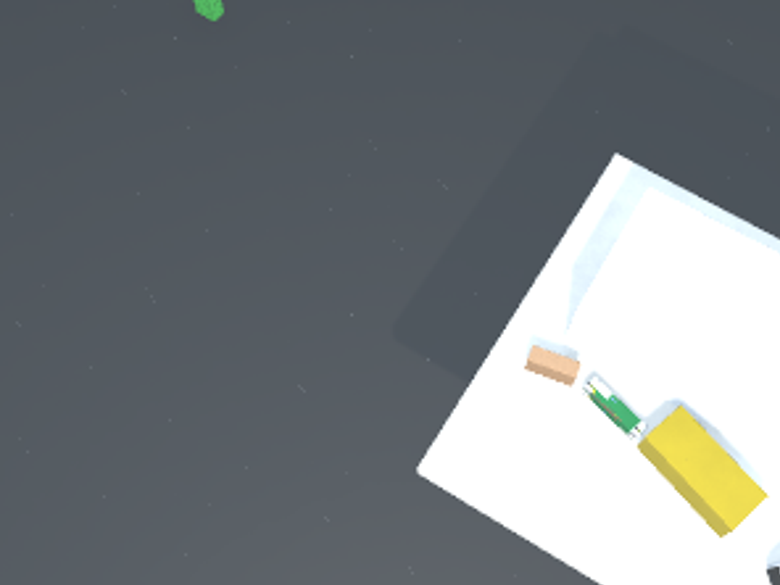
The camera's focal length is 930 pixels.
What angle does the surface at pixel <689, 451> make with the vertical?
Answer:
90°.
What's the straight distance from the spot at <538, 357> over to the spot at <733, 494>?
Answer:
11 inches.
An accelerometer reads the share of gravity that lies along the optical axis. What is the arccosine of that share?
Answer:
25°.
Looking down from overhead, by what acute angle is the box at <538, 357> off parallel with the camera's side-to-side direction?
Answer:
22°.
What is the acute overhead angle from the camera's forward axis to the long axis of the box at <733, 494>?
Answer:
37°.
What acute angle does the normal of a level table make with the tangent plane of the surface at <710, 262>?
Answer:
90°.
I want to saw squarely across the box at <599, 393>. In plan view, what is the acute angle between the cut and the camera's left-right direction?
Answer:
41°.
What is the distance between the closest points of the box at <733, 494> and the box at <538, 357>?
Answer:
4 inches.
